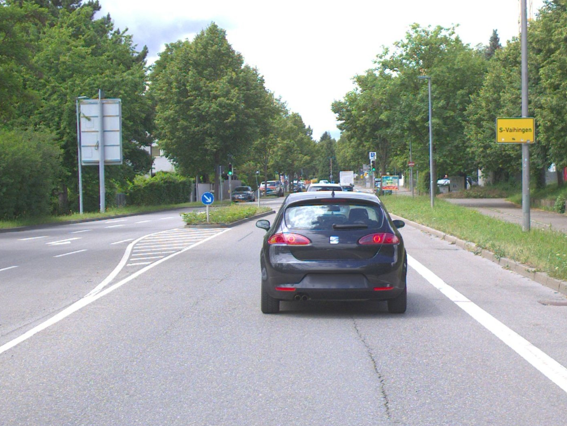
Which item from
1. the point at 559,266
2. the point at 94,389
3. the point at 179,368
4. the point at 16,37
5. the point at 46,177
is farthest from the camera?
the point at 46,177

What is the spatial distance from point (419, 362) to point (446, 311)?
15.8ft

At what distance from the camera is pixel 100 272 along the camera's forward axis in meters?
23.3

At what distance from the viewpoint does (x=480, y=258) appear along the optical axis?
27.5 meters

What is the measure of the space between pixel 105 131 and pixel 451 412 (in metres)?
66.7

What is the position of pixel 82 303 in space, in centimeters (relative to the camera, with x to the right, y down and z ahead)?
(-257, 115, 1771)

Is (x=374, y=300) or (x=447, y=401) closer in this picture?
(x=447, y=401)

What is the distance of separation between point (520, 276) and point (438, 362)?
36.3 ft

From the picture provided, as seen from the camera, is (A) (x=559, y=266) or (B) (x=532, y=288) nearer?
(B) (x=532, y=288)

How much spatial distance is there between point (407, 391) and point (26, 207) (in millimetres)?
44251

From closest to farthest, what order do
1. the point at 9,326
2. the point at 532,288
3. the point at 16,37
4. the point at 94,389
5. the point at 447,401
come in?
the point at 447,401 < the point at 94,389 < the point at 9,326 < the point at 532,288 < the point at 16,37

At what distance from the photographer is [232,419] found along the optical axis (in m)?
9.22

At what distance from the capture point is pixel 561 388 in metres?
10.6

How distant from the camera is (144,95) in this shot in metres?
78.6

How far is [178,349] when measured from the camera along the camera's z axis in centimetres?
1303

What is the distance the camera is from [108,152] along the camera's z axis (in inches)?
2957

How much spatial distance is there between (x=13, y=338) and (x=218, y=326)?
2.29m

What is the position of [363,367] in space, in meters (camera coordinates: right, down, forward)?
(0.68, 1.30, 11.78)

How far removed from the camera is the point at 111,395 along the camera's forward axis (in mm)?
10301

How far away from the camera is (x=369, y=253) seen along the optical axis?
15293mm

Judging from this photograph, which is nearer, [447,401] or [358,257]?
[447,401]

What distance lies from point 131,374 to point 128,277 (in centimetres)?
1113

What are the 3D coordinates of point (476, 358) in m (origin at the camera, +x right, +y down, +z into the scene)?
(1.73, 1.29, 12.36)
